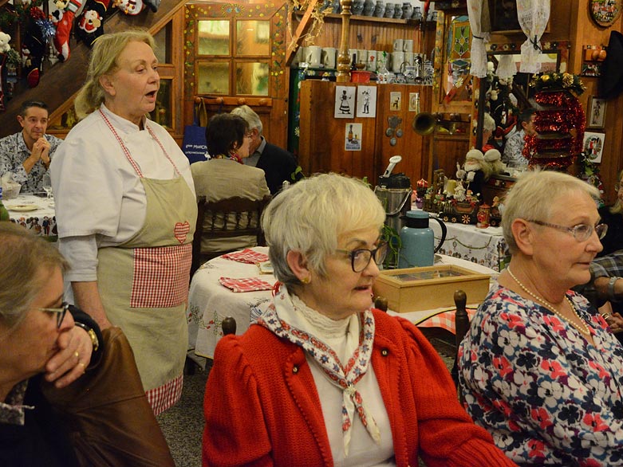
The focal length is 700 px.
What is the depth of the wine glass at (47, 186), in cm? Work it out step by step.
Opposite edges: (46, 172), (51, 198)
Physical size ≈ 19.0 cm
Apparent size = sqrt((51 - 46)^2 + (198 - 172)^2) = 26 px
Distance from the camera = focal length * physical size / apparent size = 700 * 19.0 / 26 = 511.5 cm
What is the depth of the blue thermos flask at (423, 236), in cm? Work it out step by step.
Opposite edges: (420, 209), (420, 267)
Physical size ≈ 24.8 cm
Apparent size = 267 - 209 = 58 px
Distance from the camera = focal length * physical size / apparent size = 700 * 24.8 / 58 = 299.3 cm
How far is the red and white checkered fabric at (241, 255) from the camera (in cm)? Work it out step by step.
Opposite edges: (220, 257), (268, 257)
Physical size ≈ 23.2 cm
Apparent size = 268 - 220 = 48 px
Distance from the camera = focal length * physical size / apparent size = 700 * 23.2 / 48 = 338.3 cm
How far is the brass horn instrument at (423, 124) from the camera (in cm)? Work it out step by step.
Opposite edges: (412, 124), (436, 124)
Physical size ≈ 21.5 cm
Apparent size = 436 - 412 = 24 px
Distance from the camera = focal length * physical size / apparent size = 700 * 21.5 / 24 = 627.1 cm
